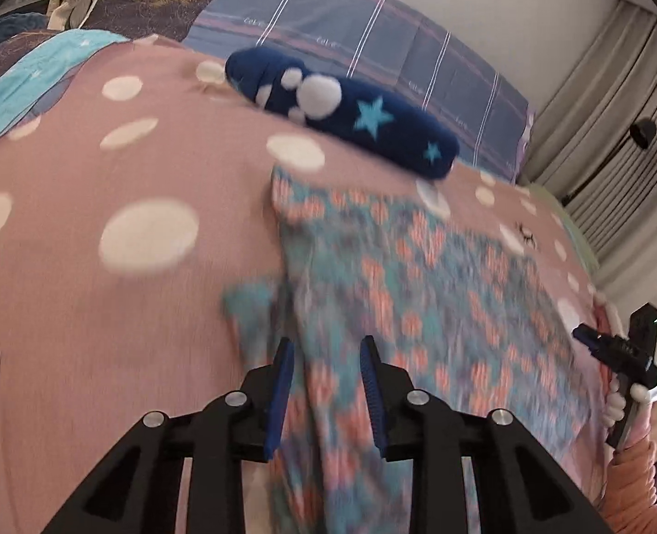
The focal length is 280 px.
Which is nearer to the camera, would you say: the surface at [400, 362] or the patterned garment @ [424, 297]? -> surface at [400, 362]
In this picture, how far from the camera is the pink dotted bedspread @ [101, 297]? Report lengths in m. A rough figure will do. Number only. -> 0.11
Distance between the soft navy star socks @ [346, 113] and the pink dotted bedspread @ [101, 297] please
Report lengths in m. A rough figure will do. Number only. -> 0.34
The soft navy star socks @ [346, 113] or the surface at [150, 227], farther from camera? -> soft navy star socks @ [346, 113]
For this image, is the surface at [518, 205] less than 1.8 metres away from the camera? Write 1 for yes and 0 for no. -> 1
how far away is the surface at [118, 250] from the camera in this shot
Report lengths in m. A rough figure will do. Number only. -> 0.14
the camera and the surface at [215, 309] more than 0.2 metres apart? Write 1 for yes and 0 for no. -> 0
